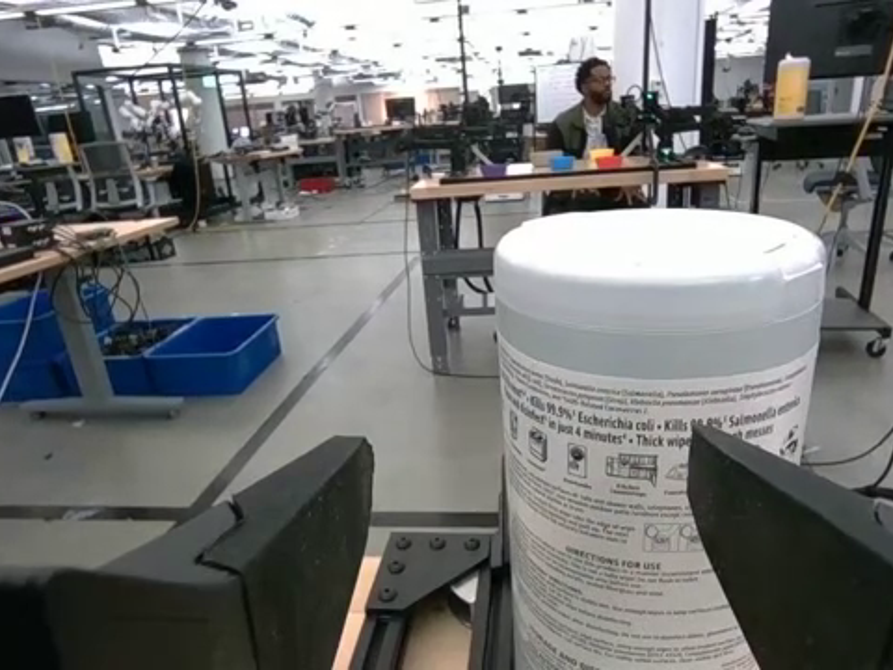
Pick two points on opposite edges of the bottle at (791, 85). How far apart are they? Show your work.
Actual span ≈ 20.6 cm
Opposite edges: (788, 117), (795, 58)
Apparent span = √((795 - 788)² + (117 - 58)²) = 59 px
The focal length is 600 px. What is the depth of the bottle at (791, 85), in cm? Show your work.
Depth = focal length × actual span / apparent span = 600 × 20.6 / 59 = 209.5 cm
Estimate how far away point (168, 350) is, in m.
2.707
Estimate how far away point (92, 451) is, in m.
2.187
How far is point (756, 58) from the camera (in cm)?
431.3
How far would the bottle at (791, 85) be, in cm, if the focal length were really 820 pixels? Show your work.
Depth = focal length × actual span / apparent span = 820 × 20.6 / 59 = 286.3 cm
